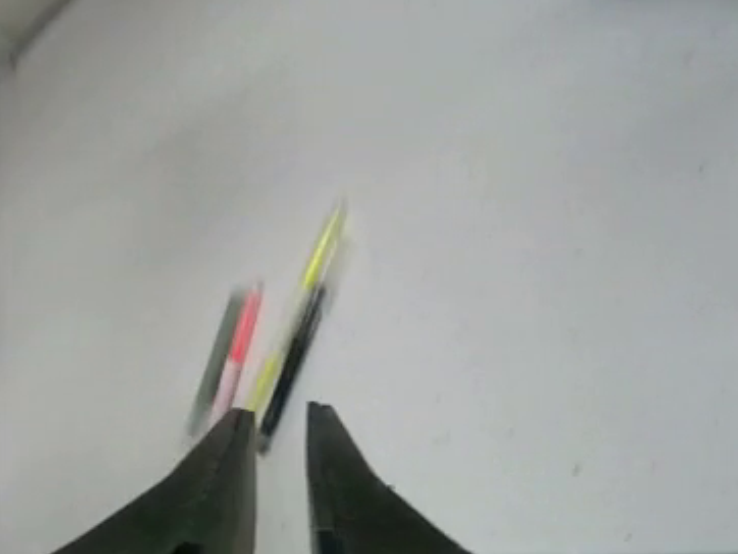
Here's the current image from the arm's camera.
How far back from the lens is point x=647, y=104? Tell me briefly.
The photo places point x=647, y=104 at a depth of 334 millimetres.
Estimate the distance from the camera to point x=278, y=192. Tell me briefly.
From the lens, point x=278, y=192 is about 499 millimetres away.
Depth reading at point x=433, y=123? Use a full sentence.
As far as I can tell, point x=433, y=123 is 415 millimetres from the camera.
